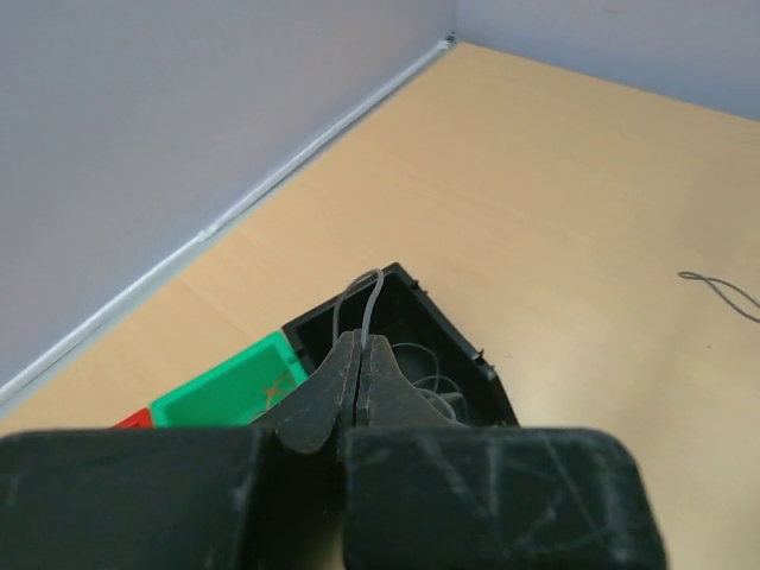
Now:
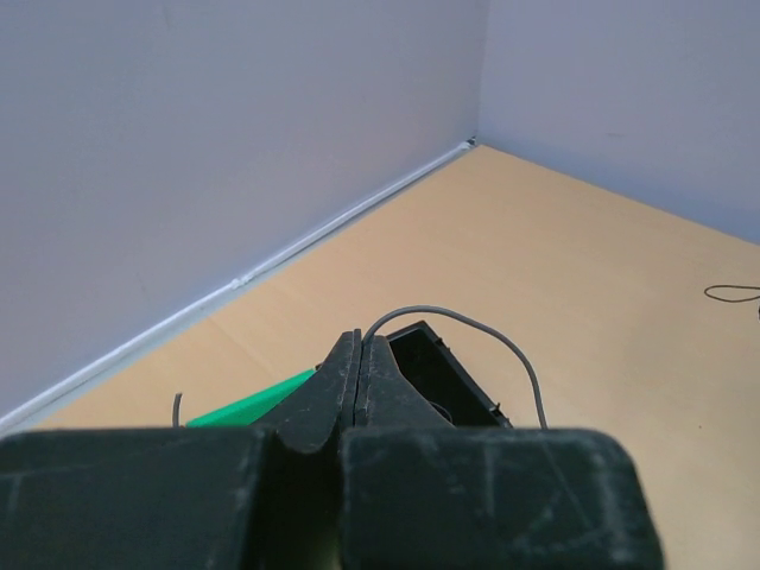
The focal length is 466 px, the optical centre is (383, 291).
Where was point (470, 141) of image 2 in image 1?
[449, 39]
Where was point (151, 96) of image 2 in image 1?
[43, 34]
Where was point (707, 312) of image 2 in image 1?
[719, 216]
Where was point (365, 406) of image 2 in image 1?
on the gripper
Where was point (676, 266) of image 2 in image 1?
[684, 164]
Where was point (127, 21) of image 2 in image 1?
out of view
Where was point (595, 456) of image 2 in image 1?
on the gripper
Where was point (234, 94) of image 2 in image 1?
[150, 18]
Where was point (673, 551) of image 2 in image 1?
[674, 484]
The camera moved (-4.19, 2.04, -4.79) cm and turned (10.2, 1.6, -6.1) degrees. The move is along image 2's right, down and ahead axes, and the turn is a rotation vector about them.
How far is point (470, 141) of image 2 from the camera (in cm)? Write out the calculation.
Match in image 1: (449, 39)
Lens distortion: small
With the camera's turn undone = (449, 39) rotated by (-10.2, -1.6, 6.1) degrees = (452, 145)
Disparity in x = 452 - 470 = -18 px
Pixels from centre = 452 - 383 = 69 px
Depth = (focal length · move right - pixels from centre · move ahead) / disparity = (466 · (-4.19) - 69 · (-4.79)) / (-18) = (-1952.54 - (-330.51)) / (-18) = -1622.03 / (-18) = 90.1 cm
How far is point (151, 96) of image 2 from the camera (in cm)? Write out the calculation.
Match in image 1: (43, 34)
Lens distortion: small
With the camera's turn undone = (43, 34) rotated by (-10.2, -1.6, 6.1) degrees = (75, 98)
Disparity in x = 75 - 151 = -76 px
Pixels from centre = 75 - 383 = -308 px
Depth = (focal length · move right - pixels from centre · move ahead) / disparity = (466 · (-4.19) - (-308) · (-4.79)) / (-76) = (-1952.54 - 1475.32) / (-76) = -3427.86 / (-76) = 45.1 cm
